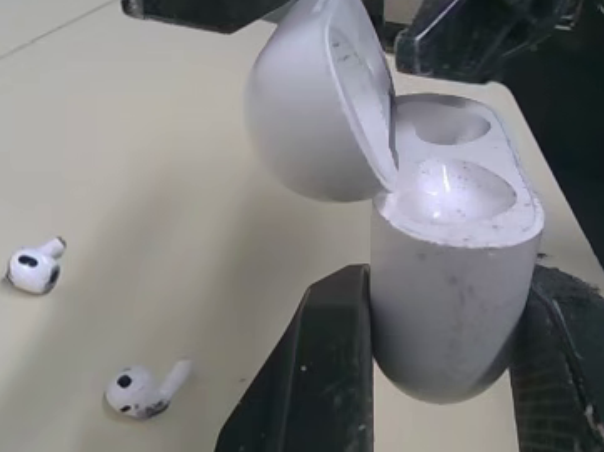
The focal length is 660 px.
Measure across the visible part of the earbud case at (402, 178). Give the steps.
Actual size ≈ 5.5 cm
Endpoints: (300, 0), (503, 355)
Size in pixels = √((503 − 300)² + (355 − 0)²) = 409 px
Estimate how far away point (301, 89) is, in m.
0.078
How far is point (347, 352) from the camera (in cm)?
7.2
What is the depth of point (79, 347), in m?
0.230
